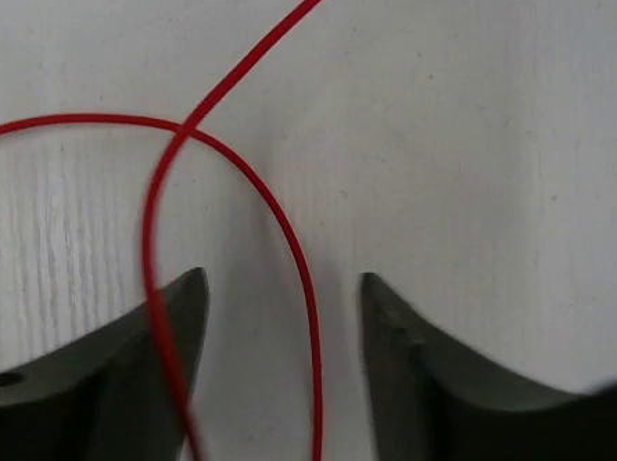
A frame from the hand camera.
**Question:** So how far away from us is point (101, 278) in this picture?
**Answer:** 17.0 centimetres

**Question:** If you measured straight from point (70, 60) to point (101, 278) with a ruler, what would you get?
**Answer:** 7.0 centimetres

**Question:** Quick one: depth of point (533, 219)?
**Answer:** 18.8 centimetres

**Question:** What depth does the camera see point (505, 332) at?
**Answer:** 18.7 centimetres

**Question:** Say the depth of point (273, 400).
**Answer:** 17.7 centimetres

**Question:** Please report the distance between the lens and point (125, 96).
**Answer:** 17.1 centimetres

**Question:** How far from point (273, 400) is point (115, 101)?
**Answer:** 10.9 centimetres

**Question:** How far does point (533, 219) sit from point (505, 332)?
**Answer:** 4.0 centimetres

